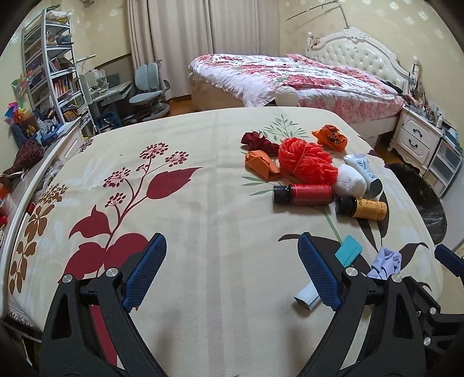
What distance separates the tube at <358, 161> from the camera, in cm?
21.8 centimeters from the camera.

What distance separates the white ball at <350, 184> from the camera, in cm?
17.1 centimeters from the camera.

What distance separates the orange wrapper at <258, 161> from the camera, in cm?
22.9 centimeters from the camera.

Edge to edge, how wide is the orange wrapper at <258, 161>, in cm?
2.7 centimeters wide.

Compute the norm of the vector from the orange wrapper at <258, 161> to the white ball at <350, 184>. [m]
Around 0.119 meters.

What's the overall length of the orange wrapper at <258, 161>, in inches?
Estimated 2.1 inches.

